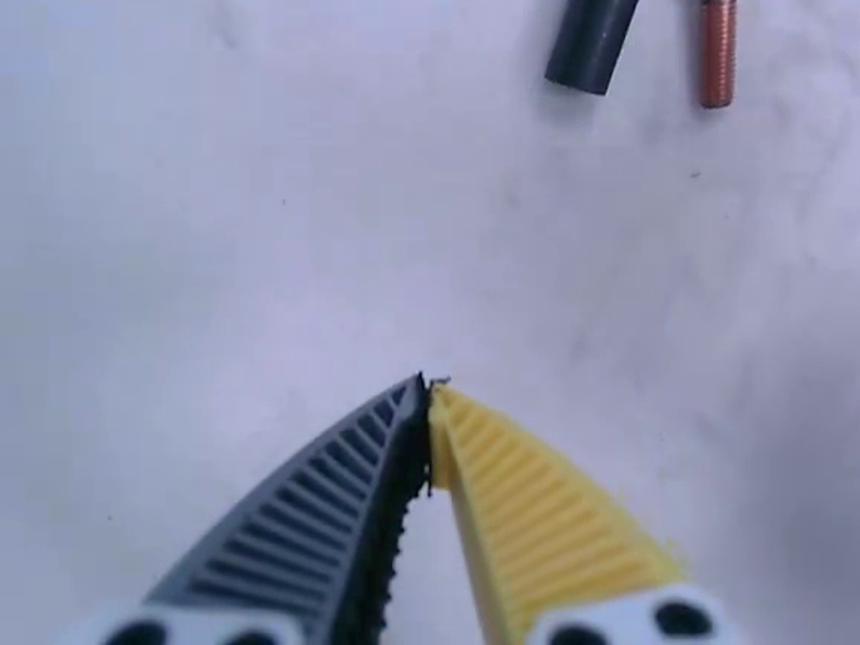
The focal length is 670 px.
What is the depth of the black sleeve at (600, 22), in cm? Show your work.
Actual size ≈ 1.8 cm
Edges: (565, 11), (627, 32)
Size in pixels = √((627 − 565)² + (32 − 11)²) = 65 px
Depth = focal length × actual size ÷ size in pixels = 670 × 1.8 ÷ 65 = 18.6 cm
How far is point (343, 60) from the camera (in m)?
0.200
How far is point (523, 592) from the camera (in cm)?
8.3
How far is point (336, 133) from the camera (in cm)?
20.6
